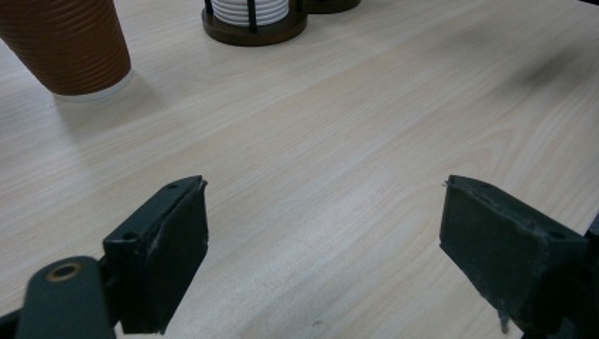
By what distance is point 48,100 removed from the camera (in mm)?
228

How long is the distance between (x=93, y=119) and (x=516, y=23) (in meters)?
0.408

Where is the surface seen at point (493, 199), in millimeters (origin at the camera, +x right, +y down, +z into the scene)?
(49, 8, 77)

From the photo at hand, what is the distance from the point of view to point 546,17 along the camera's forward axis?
32.9cm

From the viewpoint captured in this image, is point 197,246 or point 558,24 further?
point 558,24

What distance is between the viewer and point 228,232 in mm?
157

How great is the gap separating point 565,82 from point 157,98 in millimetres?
328

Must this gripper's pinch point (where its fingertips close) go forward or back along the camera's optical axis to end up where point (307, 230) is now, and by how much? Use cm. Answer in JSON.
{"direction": "forward", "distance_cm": 4.5}

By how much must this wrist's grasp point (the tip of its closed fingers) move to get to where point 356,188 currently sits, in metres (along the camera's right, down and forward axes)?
(0.023, 0.003, 0.063)

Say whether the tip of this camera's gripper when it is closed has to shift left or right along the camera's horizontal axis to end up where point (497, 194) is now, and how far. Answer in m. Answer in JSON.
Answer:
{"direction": "right", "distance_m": 0.043}

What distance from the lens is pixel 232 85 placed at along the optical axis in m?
0.244

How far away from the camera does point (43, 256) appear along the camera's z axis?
146 millimetres

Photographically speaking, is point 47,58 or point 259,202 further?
point 47,58

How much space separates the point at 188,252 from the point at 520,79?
29.1 centimetres

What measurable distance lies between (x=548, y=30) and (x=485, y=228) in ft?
1.147

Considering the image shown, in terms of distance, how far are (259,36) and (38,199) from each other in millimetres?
207

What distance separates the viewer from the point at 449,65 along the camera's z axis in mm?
268

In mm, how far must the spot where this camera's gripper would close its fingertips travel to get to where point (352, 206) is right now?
59

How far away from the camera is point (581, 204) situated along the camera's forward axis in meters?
0.171

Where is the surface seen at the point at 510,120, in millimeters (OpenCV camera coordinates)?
(152, -36, 219)

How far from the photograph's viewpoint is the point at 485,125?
0.216 metres

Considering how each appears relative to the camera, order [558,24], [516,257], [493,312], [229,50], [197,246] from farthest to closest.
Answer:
[558,24] > [229,50] > [493,312] > [197,246] > [516,257]

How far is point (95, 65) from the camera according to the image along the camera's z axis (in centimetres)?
21.3

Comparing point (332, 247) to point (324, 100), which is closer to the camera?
point (332, 247)

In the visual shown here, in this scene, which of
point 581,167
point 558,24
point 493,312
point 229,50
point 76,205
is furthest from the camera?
point 558,24

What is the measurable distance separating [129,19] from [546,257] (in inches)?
15.57

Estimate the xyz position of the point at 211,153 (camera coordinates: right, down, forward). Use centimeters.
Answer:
(-5.6, -1.1, 19.4)
